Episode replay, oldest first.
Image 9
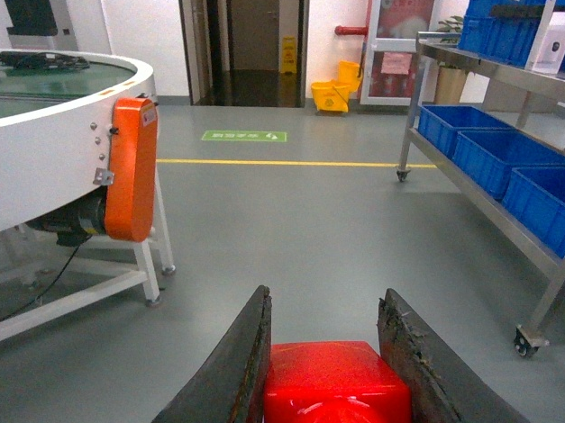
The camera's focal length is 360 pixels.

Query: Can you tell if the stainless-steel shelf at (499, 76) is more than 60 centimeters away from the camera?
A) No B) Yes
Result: B)
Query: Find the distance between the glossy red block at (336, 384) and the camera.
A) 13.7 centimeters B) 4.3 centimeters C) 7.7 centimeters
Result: C)
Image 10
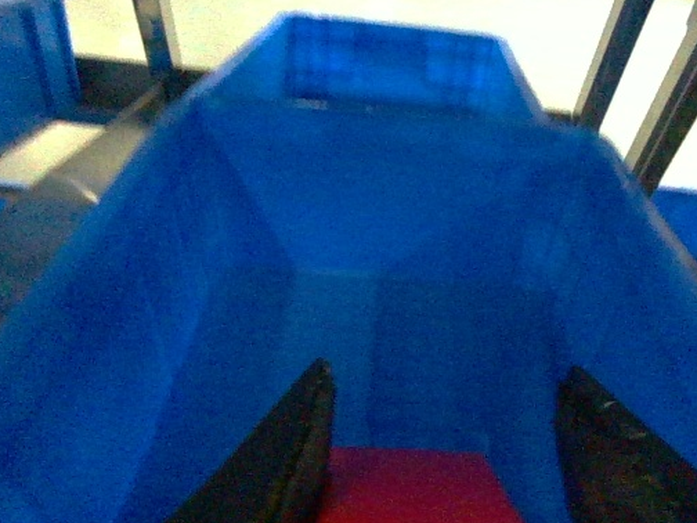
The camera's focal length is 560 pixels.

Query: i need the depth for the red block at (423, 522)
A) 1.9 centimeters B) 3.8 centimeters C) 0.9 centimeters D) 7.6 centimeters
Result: D)
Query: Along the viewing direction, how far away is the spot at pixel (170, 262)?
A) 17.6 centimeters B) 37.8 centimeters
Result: B)
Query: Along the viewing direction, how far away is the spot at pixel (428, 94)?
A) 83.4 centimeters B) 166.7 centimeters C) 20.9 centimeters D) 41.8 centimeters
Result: A)
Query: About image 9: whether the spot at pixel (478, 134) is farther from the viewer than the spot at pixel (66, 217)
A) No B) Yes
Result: B)
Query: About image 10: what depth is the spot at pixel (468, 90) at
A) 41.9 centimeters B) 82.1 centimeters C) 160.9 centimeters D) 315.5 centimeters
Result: B)
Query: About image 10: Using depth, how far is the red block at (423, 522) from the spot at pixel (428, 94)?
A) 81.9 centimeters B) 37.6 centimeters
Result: A)
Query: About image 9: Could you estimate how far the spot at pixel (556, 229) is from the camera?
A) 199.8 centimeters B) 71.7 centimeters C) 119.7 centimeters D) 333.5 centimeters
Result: C)
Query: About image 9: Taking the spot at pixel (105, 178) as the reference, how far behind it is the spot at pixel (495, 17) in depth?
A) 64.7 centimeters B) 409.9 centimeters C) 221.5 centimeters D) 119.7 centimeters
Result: A)
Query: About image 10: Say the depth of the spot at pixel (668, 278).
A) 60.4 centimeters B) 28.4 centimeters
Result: B)
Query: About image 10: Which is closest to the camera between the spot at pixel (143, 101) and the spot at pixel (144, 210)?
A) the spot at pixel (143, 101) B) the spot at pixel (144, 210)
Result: B)
